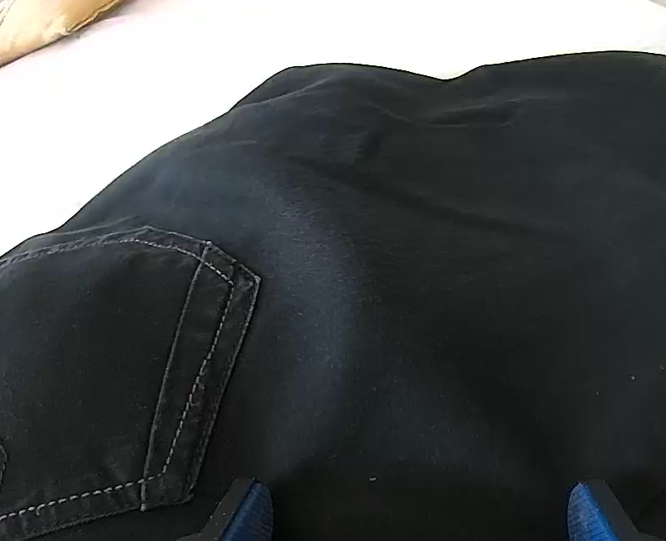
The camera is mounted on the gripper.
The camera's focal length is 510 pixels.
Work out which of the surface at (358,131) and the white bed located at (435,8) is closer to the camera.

Should be the surface at (358,131).

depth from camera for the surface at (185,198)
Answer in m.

The surface at (185,198) sits about 0.198 m away.

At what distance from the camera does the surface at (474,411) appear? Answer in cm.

Around 11.9 cm.

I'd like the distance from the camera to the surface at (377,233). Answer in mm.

The surface at (377,233) sits about 164 mm away.

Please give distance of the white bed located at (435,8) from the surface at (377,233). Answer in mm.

459 mm

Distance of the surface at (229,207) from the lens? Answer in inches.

About 7.3 in.

